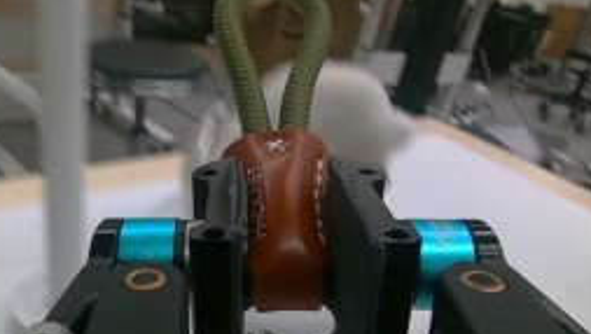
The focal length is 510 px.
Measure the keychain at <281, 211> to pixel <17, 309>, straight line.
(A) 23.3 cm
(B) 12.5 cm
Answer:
A
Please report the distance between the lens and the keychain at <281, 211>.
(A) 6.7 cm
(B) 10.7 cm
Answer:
B
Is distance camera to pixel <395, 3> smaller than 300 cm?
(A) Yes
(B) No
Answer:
A
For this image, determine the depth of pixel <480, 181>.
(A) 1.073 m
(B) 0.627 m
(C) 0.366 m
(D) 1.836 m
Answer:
B
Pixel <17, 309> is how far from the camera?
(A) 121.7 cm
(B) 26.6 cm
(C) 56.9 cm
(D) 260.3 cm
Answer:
B
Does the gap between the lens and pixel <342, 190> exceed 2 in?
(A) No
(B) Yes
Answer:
B
